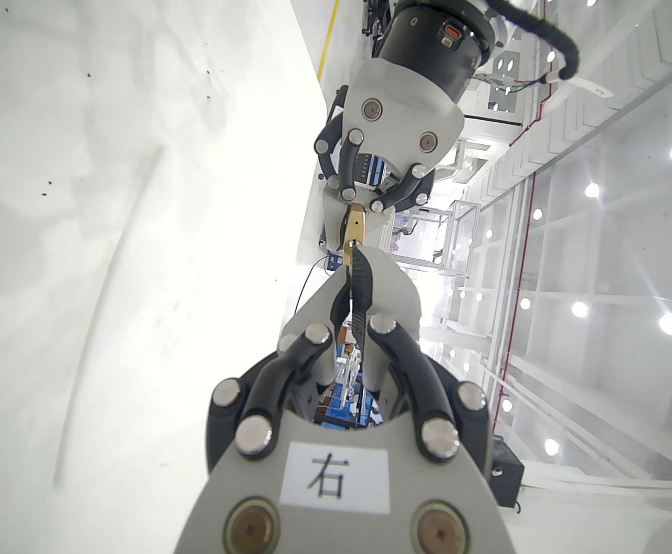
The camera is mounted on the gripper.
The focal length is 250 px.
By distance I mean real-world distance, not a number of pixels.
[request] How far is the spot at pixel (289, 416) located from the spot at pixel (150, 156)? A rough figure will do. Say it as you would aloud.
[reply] ten inches
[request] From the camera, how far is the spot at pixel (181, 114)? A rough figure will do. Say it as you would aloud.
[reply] nine inches
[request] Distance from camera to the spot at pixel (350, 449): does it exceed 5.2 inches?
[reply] no
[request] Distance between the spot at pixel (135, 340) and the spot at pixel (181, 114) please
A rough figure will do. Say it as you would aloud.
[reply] nine inches
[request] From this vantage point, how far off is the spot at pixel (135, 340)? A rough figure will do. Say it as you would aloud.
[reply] nine inches
